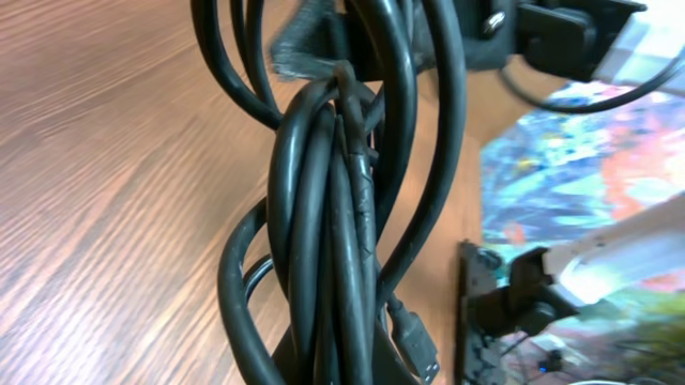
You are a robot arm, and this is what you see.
Using depth, how far is pixel <115, 168> from pixel <379, 348>?
(1) 26.9 in
(2) 10.0 in
(3) 16.4 in
(4) 44.2 in
-> 3
Using depth, how far is pixel <230, 213> from pixel <639, 185>?
(1) 72.5 in
(2) 39.9 in
-> 2
Using depth, how far is pixel <638, 30> from pixel <603, 199>?
(1) 35.3 in
(2) 7.9 in
(3) 16.7 in
-> 1
